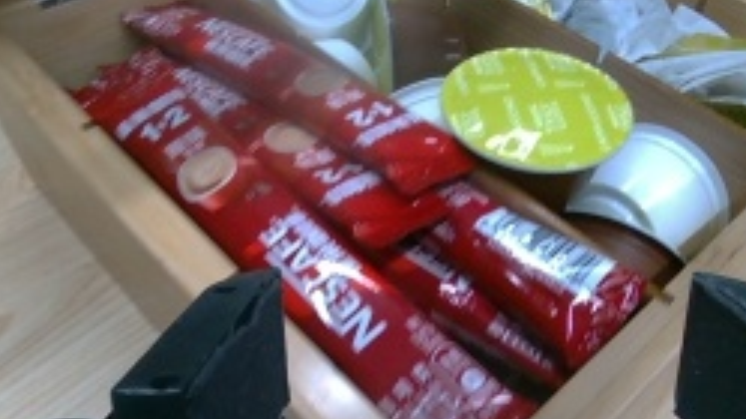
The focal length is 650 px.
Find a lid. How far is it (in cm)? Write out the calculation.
Pixel: (537, 109)
Edges: (444, 110), (630, 110)
Size in pixels = 630 - 444 = 186 px
True size: about 5.1 cm
Depth = focal length * true size / size in pixels = 650 * 5.1 / 186 = 17.8 cm
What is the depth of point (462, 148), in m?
0.168
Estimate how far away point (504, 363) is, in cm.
16.1
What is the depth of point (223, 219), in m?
0.155
